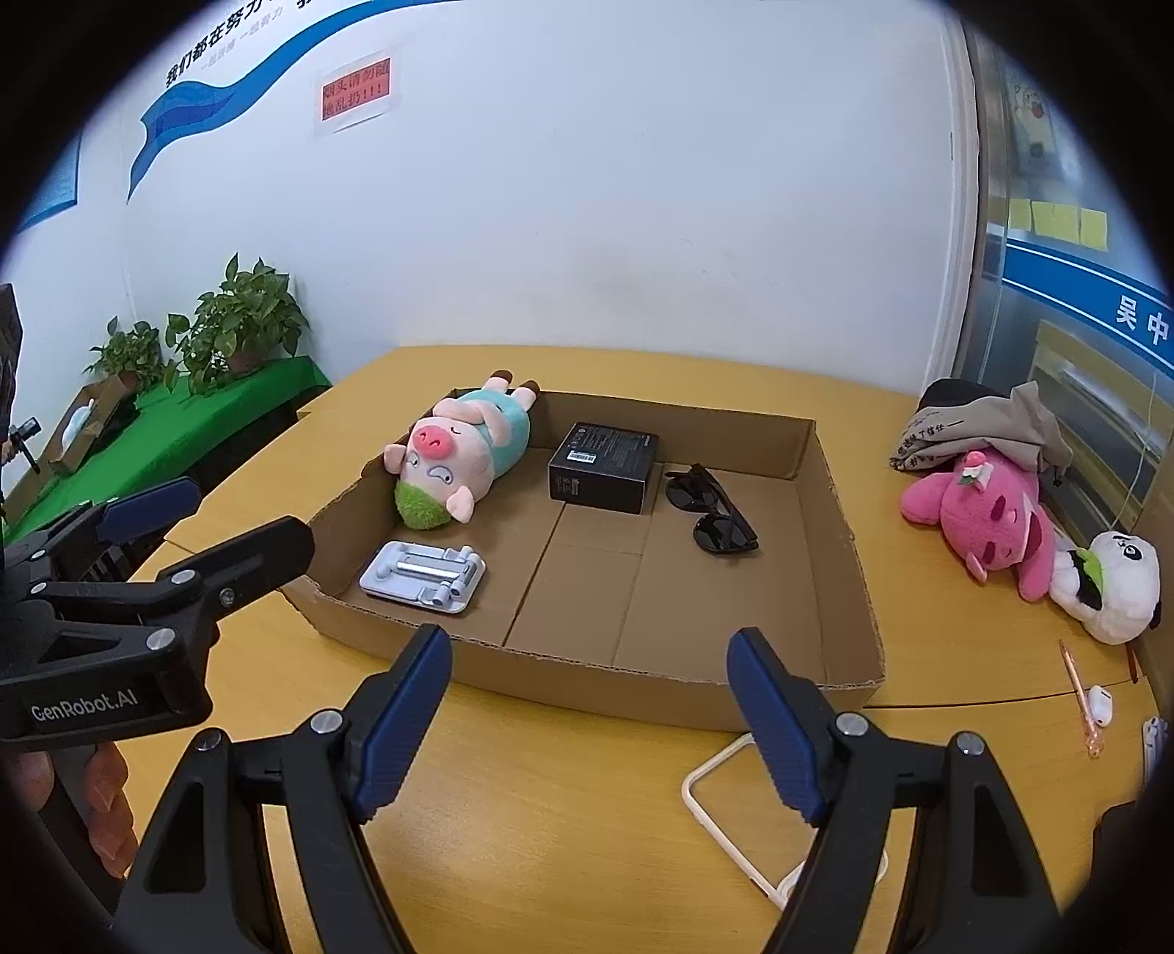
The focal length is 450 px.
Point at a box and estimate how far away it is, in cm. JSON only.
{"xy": [601, 465], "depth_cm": 45.5}
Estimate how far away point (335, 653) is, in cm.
32.3
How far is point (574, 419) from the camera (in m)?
0.535
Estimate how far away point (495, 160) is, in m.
0.737
